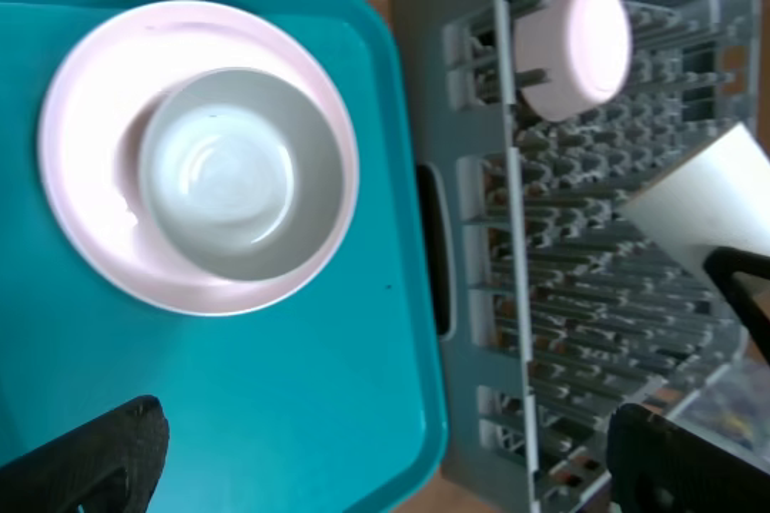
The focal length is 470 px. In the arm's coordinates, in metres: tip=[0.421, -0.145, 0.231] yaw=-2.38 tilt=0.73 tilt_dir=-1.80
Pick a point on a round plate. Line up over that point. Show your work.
Round plate: pixel (167, 42)
Spot straight below the gripper: (163, 287)
Gap right in the picture ~ 0.007 m
Gap up in the picture ~ 0.144 m
Picture right, in the arm's axes = (cos(yaw), sin(yaw)) = (cos(-2.38), sin(-2.38)) = (-0.724, -0.690)
Picture up, in the arm's axes = (-sin(yaw), cos(yaw)) = (0.690, -0.724)
Move = gap right * picture right + gap up * picture up = 0.007 * (-0.724, -0.690) + 0.144 * (0.690, -0.724) = (0.094, -0.109) m
Goal = tip + move = (0.421, -0.145) + (0.094, -0.109) = (0.515, -0.254) m
Distance to move = sqrt(0.094**2 + (-0.109)**2) = 0.144 m
Lined up before moving (within 0.02 m)? 0.144 >= 0.02, so no
